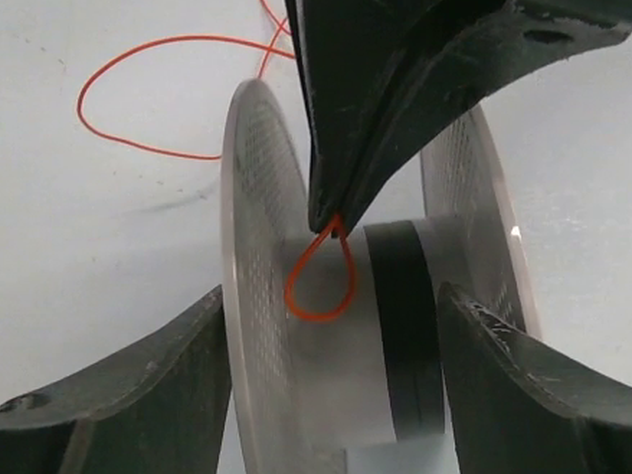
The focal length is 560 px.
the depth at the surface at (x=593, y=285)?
Estimated at 11.9 inches.
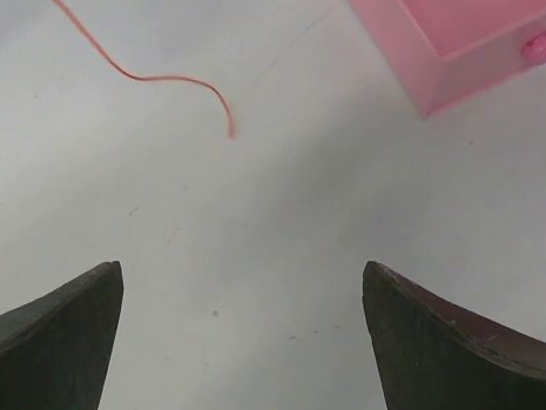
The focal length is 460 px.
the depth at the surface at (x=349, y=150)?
Estimated at 13.6 inches.
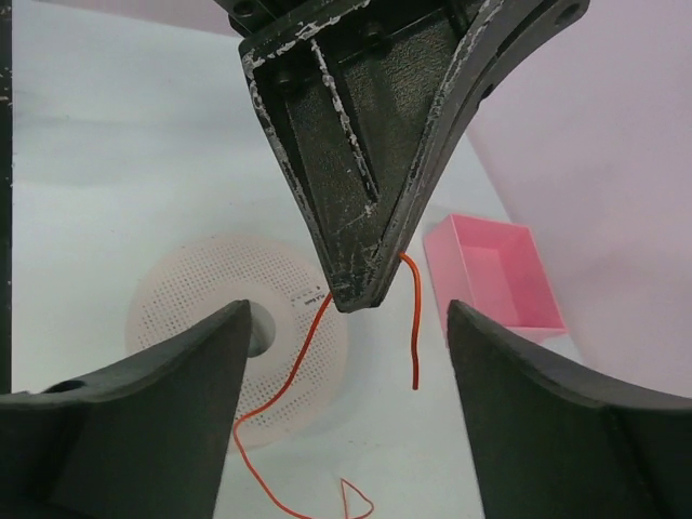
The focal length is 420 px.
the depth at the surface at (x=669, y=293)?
Estimated at 21.7 inches.
